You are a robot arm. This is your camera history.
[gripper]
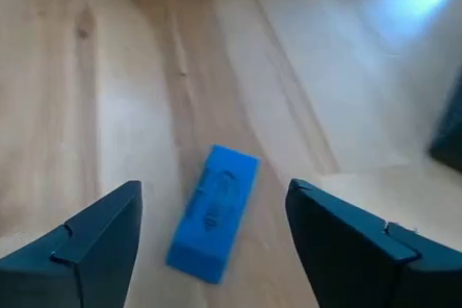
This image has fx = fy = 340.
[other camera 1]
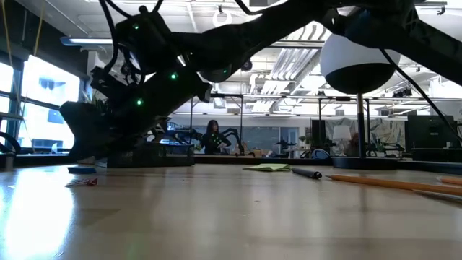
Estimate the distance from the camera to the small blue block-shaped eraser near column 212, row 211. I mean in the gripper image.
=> Roughly 4.8 inches.
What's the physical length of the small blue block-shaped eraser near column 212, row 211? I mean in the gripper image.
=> Roughly 2.0 inches.
